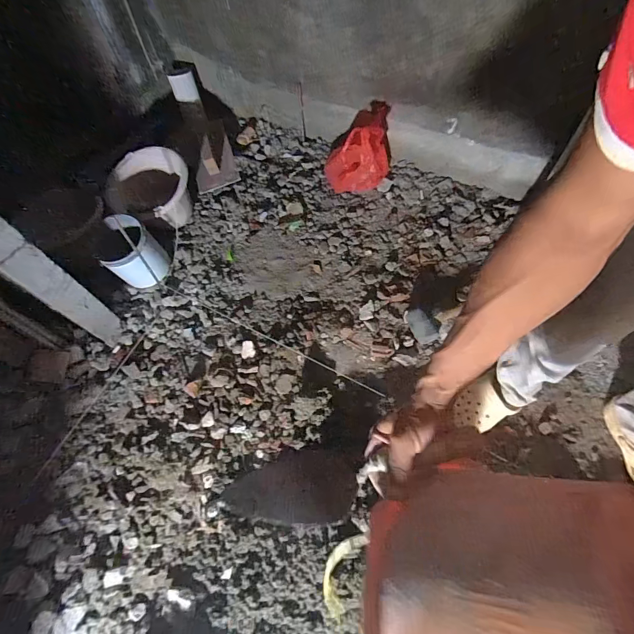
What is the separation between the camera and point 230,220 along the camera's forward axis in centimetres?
115.1

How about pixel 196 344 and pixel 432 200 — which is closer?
pixel 196 344

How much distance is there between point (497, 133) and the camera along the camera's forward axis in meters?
0.99

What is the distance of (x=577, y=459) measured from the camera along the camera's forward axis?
31.81 inches

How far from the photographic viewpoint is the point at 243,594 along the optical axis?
67.4cm

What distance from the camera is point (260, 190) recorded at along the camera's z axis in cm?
118.8

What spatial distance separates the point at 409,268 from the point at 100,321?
86.1 cm

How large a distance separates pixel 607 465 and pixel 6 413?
1395 millimetres

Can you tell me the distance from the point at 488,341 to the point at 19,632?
39.44 inches

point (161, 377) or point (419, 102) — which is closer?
point (161, 377)

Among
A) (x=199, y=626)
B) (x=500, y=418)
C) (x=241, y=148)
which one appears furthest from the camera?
(x=241, y=148)

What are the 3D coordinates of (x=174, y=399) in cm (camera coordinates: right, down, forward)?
(-36.1, 20.8, 89.7)

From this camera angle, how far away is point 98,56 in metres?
1.08

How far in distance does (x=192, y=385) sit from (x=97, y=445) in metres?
0.25

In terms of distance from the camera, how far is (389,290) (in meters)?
1.03

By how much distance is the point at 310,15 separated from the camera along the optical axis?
94.1cm

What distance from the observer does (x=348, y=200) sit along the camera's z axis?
118.1cm

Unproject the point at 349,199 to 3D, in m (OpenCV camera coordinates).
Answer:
(0.108, -0.391, 1.182)

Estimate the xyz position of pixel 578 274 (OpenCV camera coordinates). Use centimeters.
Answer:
(23.5, -3.8, 31.8)

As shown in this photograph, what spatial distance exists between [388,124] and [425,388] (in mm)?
966

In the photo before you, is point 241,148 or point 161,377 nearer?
point 161,377

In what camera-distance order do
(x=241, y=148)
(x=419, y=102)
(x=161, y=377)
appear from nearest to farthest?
(x=161, y=377)
(x=419, y=102)
(x=241, y=148)

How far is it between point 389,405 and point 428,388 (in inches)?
18.19
